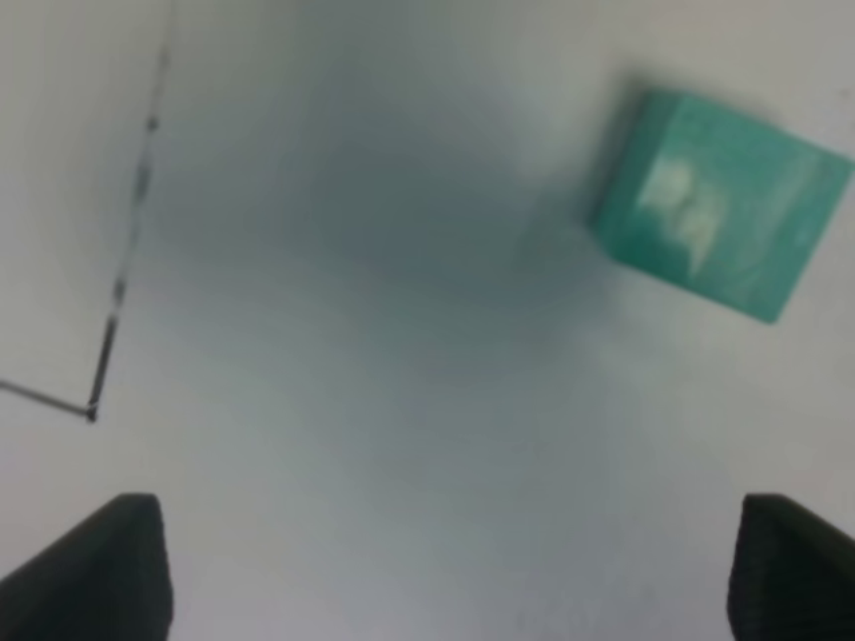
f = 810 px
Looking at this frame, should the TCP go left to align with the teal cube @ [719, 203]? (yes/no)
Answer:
no
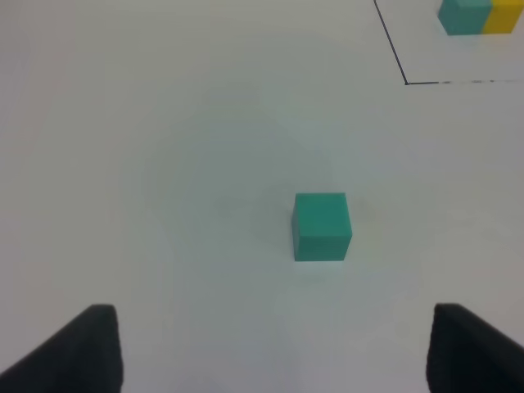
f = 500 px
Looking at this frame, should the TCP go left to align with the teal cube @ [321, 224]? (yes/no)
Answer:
no
